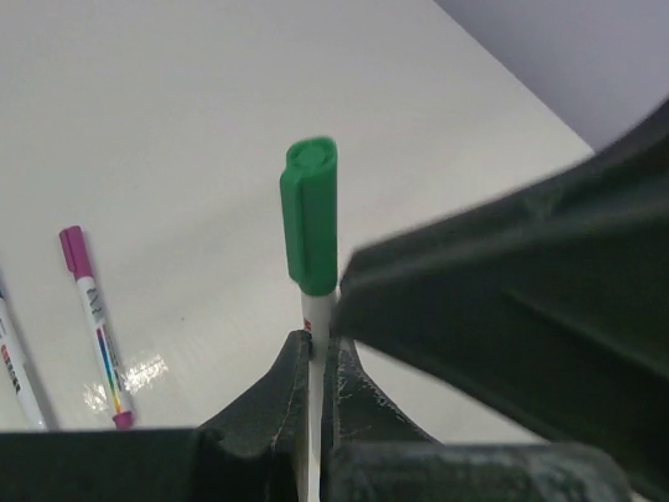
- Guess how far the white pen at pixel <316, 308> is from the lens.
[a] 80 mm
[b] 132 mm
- [b]
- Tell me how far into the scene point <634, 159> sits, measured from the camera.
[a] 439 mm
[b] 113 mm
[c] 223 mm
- [b]
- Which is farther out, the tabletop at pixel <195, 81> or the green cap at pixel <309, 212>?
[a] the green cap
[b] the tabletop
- [b]
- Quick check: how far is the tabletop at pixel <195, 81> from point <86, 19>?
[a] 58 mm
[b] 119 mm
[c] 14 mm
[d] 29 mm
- [b]
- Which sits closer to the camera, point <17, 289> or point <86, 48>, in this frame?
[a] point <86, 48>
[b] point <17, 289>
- [b]
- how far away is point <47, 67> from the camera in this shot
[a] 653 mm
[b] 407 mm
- [b]
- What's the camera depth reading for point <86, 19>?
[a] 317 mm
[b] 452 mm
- [b]
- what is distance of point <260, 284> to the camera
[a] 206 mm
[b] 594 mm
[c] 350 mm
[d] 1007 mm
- [c]
